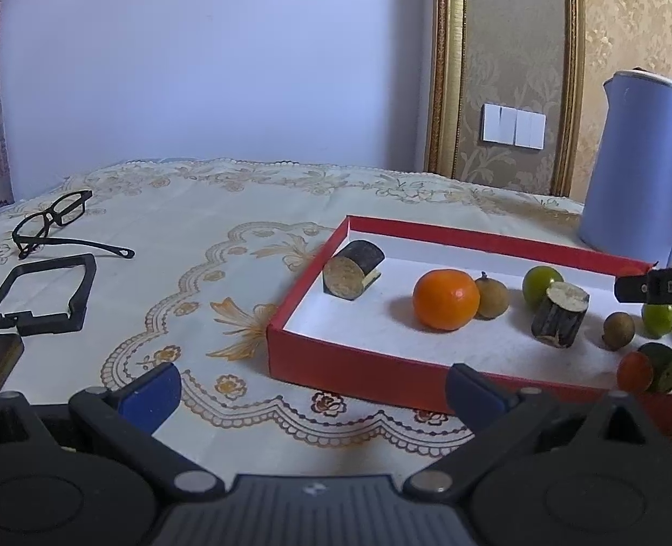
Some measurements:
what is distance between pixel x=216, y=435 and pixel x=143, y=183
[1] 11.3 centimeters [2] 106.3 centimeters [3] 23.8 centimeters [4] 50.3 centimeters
[4] 50.3 centimeters
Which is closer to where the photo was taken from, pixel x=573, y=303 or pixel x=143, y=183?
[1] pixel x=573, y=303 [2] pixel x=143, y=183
[1] pixel x=573, y=303
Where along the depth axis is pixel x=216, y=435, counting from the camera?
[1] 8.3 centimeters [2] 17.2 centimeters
[2] 17.2 centimeters
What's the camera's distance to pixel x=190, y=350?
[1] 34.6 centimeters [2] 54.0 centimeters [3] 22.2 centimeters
[3] 22.2 centimeters
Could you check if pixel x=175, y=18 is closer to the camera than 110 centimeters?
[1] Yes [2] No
[1] Yes
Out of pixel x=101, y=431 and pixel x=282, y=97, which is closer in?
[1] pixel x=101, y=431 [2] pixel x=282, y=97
[1] pixel x=101, y=431
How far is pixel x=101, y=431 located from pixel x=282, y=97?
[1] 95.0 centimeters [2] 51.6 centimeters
[1] 95.0 centimeters
